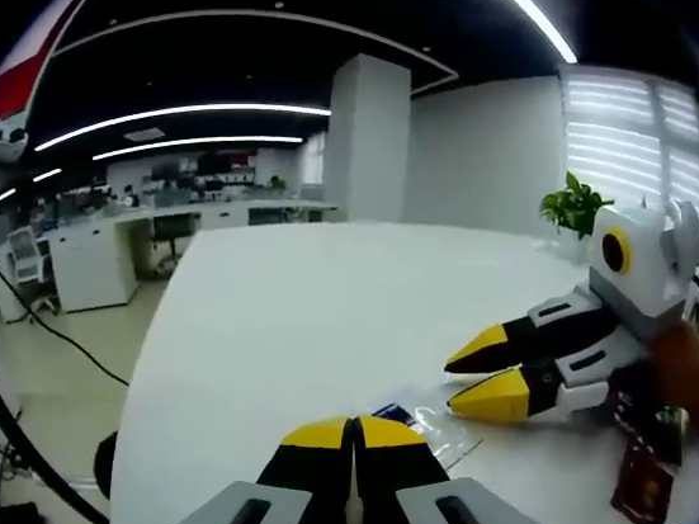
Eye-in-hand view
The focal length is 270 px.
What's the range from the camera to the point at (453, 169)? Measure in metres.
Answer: Around 2.921 m.
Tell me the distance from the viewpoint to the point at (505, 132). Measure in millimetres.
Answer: The depth is 2243 mm.
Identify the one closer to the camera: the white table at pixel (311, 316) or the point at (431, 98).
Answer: Going with the white table at pixel (311, 316).
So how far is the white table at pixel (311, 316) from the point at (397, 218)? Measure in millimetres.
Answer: It's about 2779 mm.
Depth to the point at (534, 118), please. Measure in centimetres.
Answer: I'd estimate 191.2 cm.
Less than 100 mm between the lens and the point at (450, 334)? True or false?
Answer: False.
